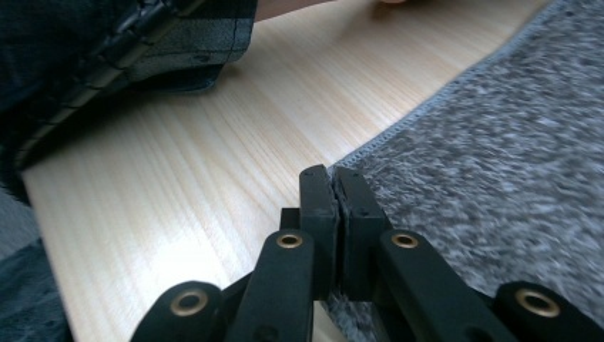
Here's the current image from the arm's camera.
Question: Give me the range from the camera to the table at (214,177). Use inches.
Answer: ~5 inches

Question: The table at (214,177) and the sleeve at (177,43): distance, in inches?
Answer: ~2 inches

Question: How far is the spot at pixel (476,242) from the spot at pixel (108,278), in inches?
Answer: ~5 inches

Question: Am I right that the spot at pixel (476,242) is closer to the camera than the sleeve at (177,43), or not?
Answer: yes

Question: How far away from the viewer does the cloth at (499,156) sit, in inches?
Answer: ~4 inches

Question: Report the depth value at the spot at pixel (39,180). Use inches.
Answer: ~5 inches

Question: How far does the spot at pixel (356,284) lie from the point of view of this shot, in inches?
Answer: ~3 inches

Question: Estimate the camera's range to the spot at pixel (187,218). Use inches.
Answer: ~5 inches

